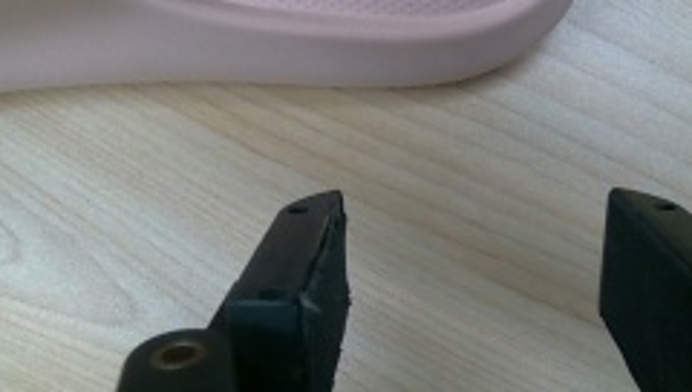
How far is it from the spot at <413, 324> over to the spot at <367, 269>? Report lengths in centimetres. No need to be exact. 2 cm
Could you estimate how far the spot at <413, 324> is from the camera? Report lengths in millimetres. 171 mm
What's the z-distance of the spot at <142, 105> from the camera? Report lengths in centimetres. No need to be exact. 18 cm
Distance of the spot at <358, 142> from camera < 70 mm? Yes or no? no
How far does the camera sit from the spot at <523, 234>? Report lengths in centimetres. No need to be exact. 17 cm
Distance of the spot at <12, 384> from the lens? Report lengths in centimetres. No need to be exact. 18 cm
